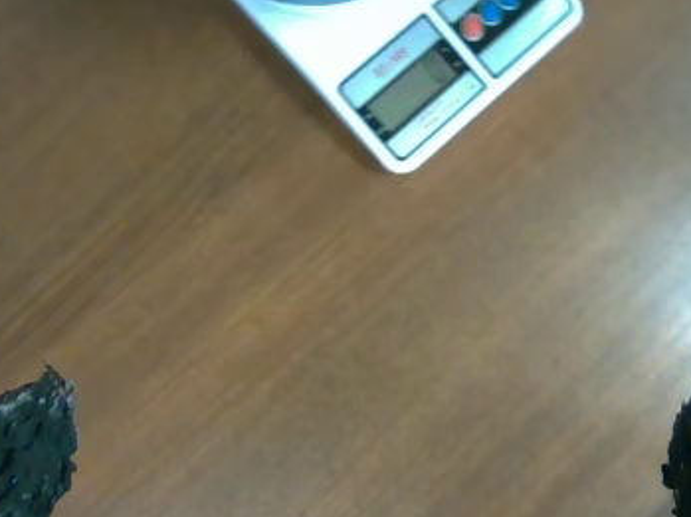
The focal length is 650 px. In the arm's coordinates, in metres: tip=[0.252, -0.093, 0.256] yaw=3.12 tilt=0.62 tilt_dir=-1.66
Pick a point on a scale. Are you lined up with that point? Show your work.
Scale: at (410, 54)
Going straight down, the gripper lands at: (360, 335)
Gap right in the picture: about 0.027 m
Gap up in the picture: about 0.156 m
Picture right, in the arm's axes = (cos(yaw), sin(yaw)) = (cos(3.12), sin(3.12)) = (-1.000, 0.022)
Picture up, in the arm's axes = (-sin(yaw), cos(yaw)) = (-0.022, -1.000)
Move = gap right * picture right + gap up * picture up = 0.027 * (-1.000, 0.022) + 0.156 * (-0.022, -1.000) = (-0.030, -0.155) m
Goal = tip + move = (0.252, -0.093) + (-0.030, -0.155) = (0.222, -0.248) m
Distance to move = sqrt((-0.030)^2 + (-0.155)^2) = 0.158 m
Lined up (within 0.02 m)? 0.158 >= 0.02, so no
